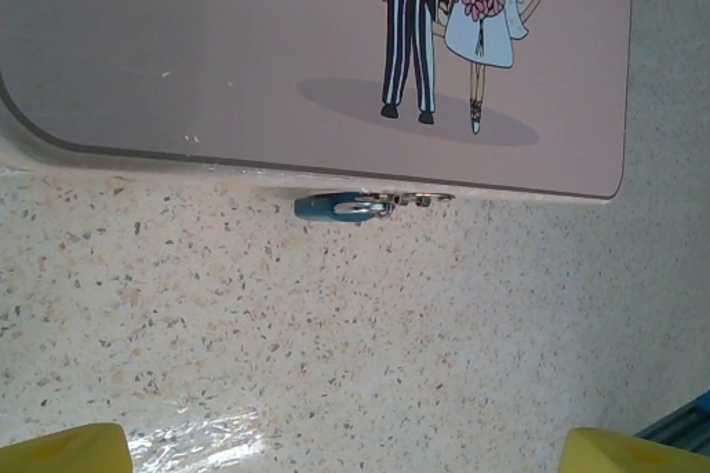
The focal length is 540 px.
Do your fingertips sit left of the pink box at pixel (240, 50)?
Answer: nope
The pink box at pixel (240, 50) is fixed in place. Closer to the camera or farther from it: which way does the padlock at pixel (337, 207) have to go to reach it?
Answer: closer
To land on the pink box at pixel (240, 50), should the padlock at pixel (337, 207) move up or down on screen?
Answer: up
